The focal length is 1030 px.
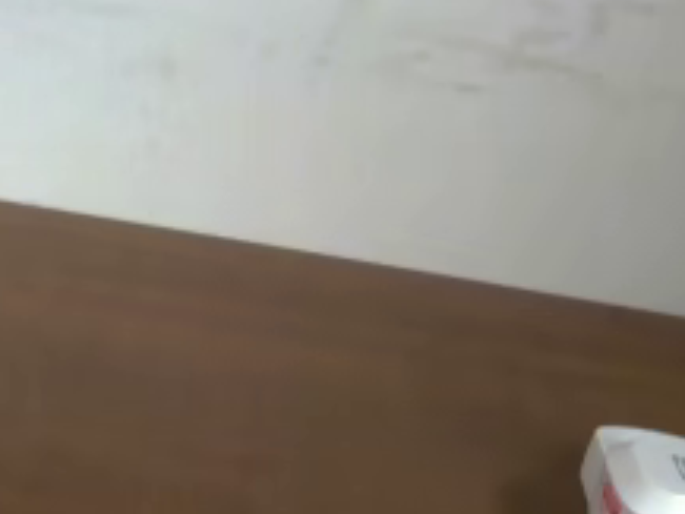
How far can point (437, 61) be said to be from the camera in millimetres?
597

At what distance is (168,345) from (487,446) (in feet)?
0.521

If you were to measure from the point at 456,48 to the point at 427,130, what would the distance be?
4.8cm

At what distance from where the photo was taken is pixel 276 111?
60.6 centimetres

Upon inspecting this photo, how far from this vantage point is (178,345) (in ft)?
1.645

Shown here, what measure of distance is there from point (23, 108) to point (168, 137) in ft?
0.291

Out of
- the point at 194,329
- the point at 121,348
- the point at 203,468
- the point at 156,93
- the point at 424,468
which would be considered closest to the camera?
the point at 203,468

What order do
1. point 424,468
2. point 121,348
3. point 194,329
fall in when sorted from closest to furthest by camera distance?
point 424,468
point 121,348
point 194,329

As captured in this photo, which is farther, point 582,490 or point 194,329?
point 194,329

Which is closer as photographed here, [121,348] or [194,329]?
[121,348]

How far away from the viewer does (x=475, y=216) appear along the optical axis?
24.93 inches

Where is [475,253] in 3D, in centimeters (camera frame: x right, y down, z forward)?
(7.7, 0.0, 64.2)

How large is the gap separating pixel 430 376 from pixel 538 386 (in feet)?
0.190

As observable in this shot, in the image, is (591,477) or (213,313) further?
(213,313)

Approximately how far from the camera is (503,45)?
595 mm

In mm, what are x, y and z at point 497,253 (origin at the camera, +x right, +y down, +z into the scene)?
(90, 0, 642)

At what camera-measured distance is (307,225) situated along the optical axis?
2.075 ft

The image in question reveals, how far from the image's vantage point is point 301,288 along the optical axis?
1.929 ft

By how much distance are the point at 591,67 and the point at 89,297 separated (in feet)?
0.995

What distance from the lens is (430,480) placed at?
17.31 inches

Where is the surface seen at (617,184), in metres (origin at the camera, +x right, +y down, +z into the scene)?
(0.155, -0.040, 0.627)

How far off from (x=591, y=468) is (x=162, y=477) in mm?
170

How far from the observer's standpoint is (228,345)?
51.2cm
